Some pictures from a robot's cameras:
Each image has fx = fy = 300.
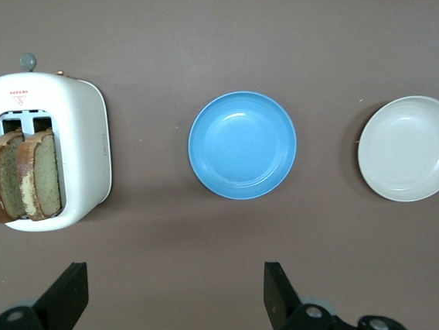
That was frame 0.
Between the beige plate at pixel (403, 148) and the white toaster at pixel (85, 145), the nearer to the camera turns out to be the white toaster.
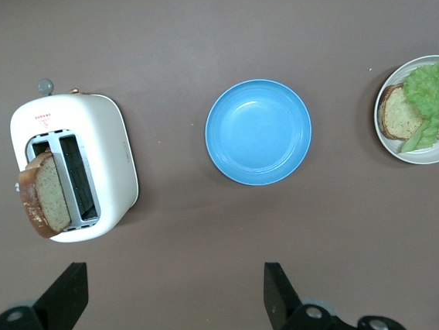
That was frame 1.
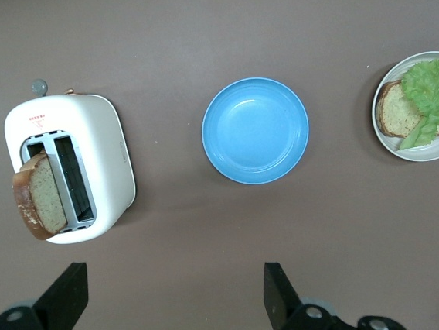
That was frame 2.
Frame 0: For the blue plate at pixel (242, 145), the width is 20.1 centimetres.
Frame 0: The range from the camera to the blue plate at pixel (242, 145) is 56.8 centimetres.
